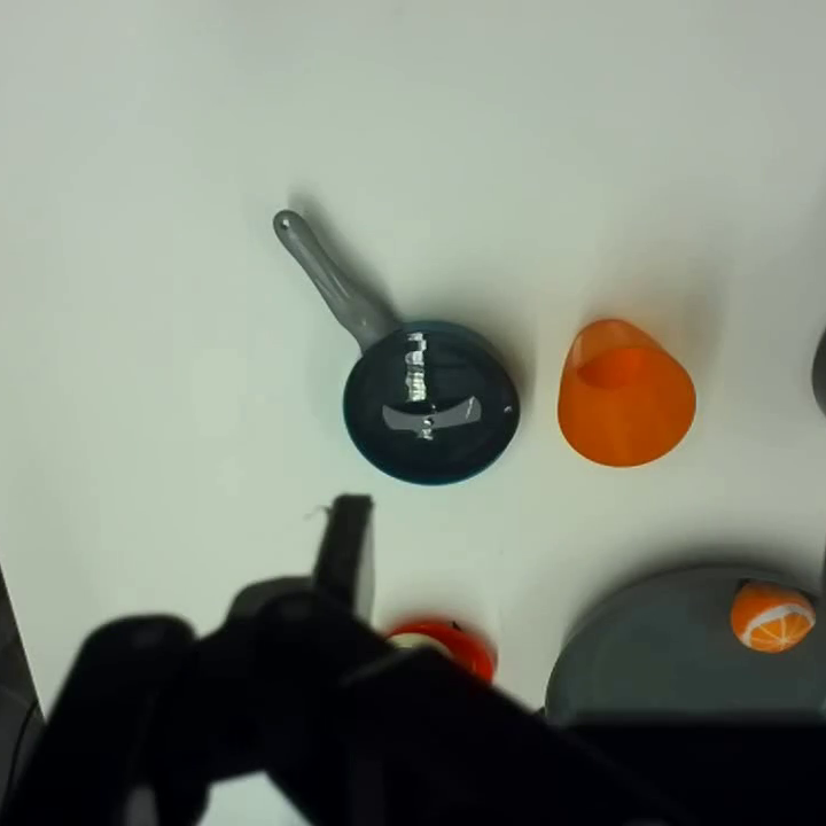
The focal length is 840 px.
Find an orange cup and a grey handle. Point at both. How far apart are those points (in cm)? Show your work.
Orange cup: at (626, 394), depth ≈ 55.4 cm
Grey handle: at (361, 313), depth ≈ 53.0 cm
Gap in the image plane ≈ 17.9 cm
Depth gap = 55.4 - 53.0 = 2.4 cm
Distance = √(gap in the image plane² + depth gap²) = √(17.9² + 2.4²) = 18.1 cm
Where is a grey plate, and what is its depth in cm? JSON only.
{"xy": [652, 661], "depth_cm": 67.1}
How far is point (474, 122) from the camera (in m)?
0.495
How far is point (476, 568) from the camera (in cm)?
65.1
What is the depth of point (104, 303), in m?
0.564
